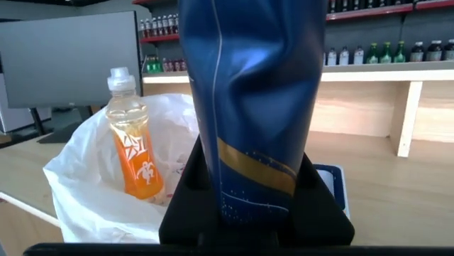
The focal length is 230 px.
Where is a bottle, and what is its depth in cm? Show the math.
Pixel: (126, 111)
Edge pixels: (114, 140), (148, 133)
Size in the image = √((148 − 114)² + (140 − 133)²) = 35 px
Real size ≈ 5.2 cm
Depth = focal length × real size ÷ size in the image = 230 × 5.2 ÷ 35 = 34.2 cm
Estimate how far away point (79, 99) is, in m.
0.770
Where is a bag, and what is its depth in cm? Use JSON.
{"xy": [103, 215], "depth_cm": 26.8}
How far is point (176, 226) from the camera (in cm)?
6.7
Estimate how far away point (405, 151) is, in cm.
46.3
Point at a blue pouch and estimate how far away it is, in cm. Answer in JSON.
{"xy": [251, 40], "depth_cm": 4.9}
